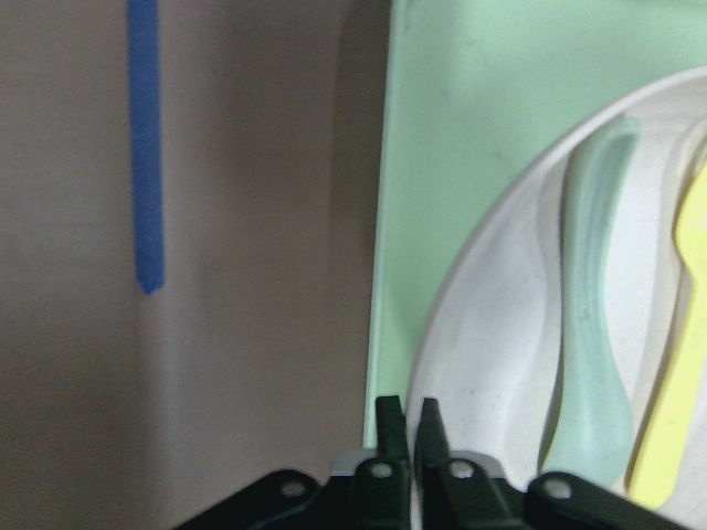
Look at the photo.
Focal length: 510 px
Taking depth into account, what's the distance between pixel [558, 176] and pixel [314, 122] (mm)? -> 85 millimeters
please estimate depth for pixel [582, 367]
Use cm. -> 18.1 centimeters
